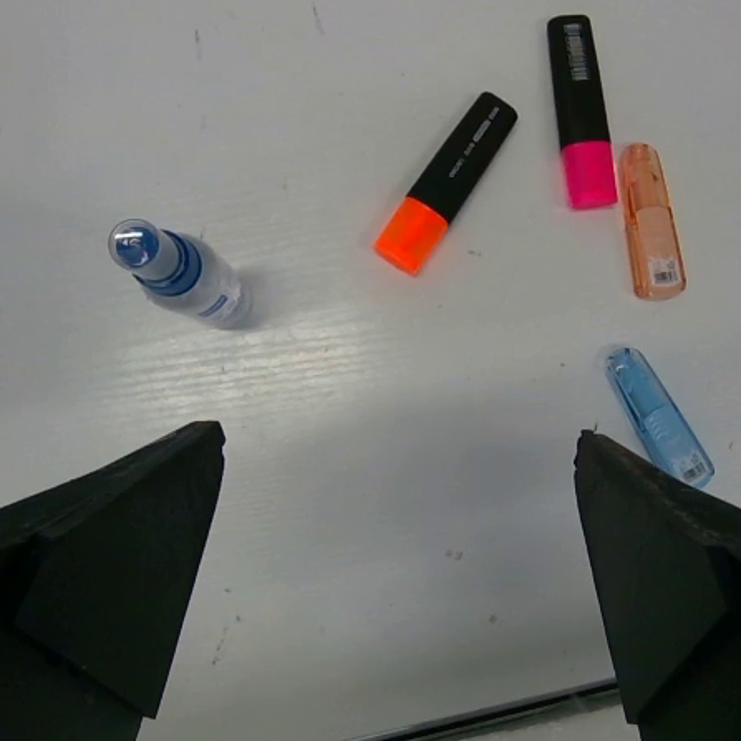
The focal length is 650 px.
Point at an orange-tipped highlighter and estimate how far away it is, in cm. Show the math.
Location: (418, 226)
Endpoints: (394, 262), (501, 100)
Size in pixels = sqrt((501 - 394)^2 + (262 - 100)^2) = 194 px
True size: about 10.4 cm
Depth = focal length * true size / size in pixels = 650 * 10.4 / 194 = 34.8 cm
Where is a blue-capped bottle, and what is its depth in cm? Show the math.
Location: (183, 276)
Endpoints: (166, 307), (193, 237)
Size in pixels = sqrt((193 - 166)^2 + (307 - 237)^2) = 75 px
True size: about 2.9 cm
Depth = focal length * true size / size in pixels = 650 * 2.9 / 75 = 25.1 cm
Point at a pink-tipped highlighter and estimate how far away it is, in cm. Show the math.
Location: (574, 57)
Endpoints: (567, 15), (595, 207)
Size in pixels = sqrt((595 - 567)^2 + (207 - 15)^2) = 194 px
True size: about 10.5 cm
Depth = focal length * true size / size in pixels = 650 * 10.5 / 194 = 35.2 cm
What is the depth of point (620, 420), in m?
0.352
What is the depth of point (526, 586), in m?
0.344
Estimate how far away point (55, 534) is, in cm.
8.4
